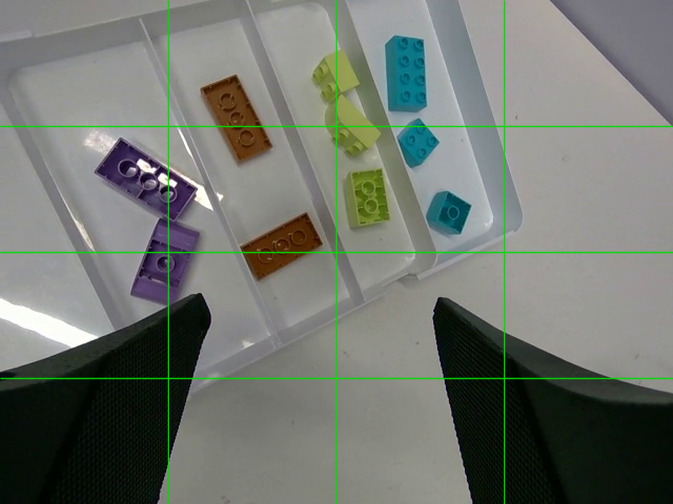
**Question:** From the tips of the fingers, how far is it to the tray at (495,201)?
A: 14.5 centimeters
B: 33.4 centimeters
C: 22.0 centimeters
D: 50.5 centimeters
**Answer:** B

